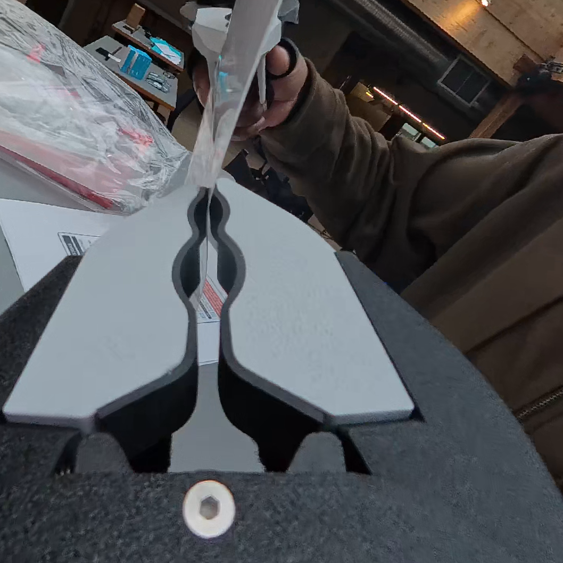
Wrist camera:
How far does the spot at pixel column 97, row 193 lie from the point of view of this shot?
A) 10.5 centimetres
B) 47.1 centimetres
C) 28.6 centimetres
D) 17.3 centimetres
B)
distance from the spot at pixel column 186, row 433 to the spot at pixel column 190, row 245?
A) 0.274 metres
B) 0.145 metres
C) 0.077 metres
A)
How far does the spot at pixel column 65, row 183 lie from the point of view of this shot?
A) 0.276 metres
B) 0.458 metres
B)
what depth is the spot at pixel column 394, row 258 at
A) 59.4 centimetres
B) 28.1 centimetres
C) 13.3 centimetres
A)
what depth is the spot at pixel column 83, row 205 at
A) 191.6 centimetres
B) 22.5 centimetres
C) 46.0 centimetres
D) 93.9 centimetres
C)
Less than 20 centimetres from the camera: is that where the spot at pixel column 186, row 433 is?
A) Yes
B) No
B)
